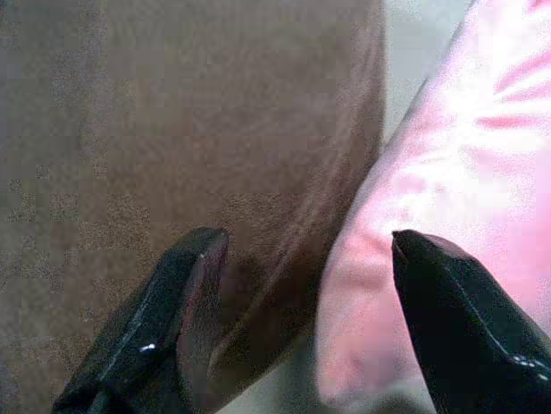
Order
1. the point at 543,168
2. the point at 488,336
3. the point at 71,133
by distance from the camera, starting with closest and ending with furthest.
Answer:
the point at 488,336 < the point at 543,168 < the point at 71,133

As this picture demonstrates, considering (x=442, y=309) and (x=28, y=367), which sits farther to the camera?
(x=28, y=367)

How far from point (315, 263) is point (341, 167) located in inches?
1.87

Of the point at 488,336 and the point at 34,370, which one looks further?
the point at 34,370

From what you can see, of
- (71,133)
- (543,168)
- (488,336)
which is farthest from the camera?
(71,133)

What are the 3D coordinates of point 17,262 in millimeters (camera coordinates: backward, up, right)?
(-172, -26, -121)

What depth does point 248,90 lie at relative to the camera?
6.61 inches

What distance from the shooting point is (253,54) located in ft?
0.568

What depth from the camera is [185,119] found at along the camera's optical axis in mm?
166

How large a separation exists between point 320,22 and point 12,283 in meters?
0.192

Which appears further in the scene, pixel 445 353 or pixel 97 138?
pixel 97 138

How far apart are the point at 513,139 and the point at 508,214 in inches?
1.41

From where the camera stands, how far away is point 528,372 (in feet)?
0.189

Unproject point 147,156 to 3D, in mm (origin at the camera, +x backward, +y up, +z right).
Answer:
(-164, 22, -57)

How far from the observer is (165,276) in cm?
7.3

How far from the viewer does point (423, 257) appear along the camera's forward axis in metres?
0.086

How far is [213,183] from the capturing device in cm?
15.8

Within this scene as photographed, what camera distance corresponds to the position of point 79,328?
15.8cm

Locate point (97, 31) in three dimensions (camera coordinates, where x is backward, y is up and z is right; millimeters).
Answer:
(-188, 90, -91)

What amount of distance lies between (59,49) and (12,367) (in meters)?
0.157

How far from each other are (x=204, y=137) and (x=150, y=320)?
0.110 m

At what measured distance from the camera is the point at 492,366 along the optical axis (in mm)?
61

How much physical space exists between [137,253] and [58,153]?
68 mm
